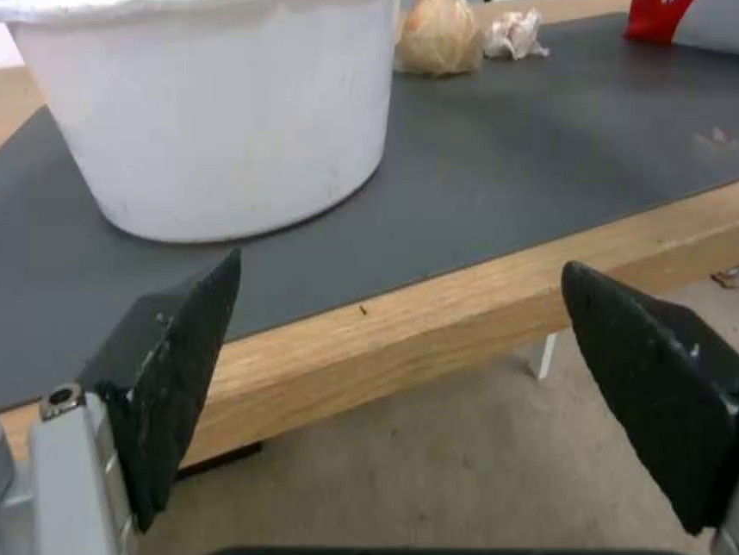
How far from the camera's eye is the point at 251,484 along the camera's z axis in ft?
3.319

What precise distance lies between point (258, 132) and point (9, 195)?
204mm

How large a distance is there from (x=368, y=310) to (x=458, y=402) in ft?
3.370

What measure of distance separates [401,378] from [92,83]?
0.154m

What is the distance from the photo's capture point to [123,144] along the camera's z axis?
181 mm

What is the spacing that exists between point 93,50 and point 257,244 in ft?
0.295

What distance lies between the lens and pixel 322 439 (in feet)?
3.558

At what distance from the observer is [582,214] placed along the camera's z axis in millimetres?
222

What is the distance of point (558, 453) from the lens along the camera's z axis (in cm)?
102.0

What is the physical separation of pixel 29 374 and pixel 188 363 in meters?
0.110

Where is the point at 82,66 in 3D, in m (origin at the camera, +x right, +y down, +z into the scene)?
(-0.113, -0.062, 0.163)

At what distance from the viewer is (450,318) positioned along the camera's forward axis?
0.174 meters

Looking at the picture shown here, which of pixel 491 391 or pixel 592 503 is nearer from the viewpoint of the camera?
pixel 592 503

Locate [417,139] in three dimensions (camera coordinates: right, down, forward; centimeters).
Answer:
(3.5, -7.5, 30.3)

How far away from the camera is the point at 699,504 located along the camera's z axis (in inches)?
3.08

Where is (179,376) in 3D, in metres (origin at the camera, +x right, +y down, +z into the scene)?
(-0.041, 0.016, 0.091)

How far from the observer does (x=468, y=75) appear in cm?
41.3

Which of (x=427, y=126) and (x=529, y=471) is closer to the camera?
(x=427, y=126)

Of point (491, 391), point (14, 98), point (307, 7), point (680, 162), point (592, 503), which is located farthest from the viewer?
point (491, 391)

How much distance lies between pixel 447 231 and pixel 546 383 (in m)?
1.090

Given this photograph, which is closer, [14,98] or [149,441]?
[149,441]

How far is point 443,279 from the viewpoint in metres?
0.189

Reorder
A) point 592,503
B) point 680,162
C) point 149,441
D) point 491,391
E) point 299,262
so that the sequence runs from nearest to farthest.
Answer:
point 149,441 < point 299,262 < point 680,162 < point 592,503 < point 491,391
